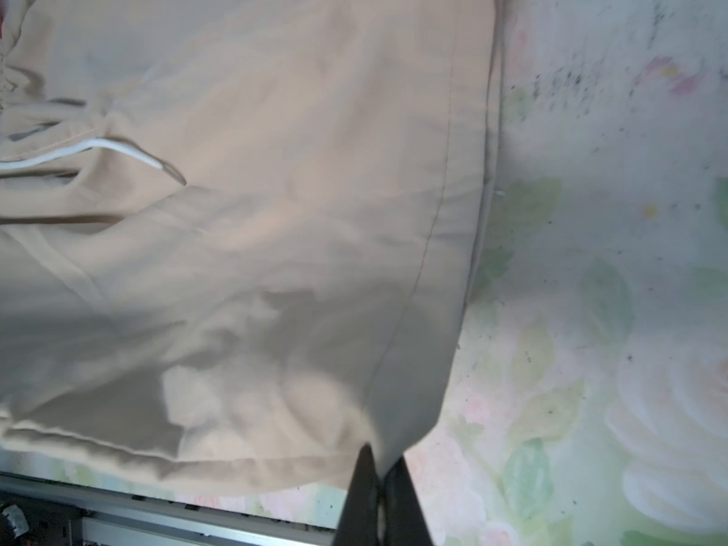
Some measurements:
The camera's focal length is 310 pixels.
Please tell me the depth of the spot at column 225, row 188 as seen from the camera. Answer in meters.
Roughly 0.243 meters.
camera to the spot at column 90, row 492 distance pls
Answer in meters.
Roughly 0.327 meters.
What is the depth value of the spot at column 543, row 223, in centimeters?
Roughly 18.5 centimeters.
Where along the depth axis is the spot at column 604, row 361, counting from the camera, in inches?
Roughly 6.7 inches.
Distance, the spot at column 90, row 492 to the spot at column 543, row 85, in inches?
Roughly 20.8 inches.
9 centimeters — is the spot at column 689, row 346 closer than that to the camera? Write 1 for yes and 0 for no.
0
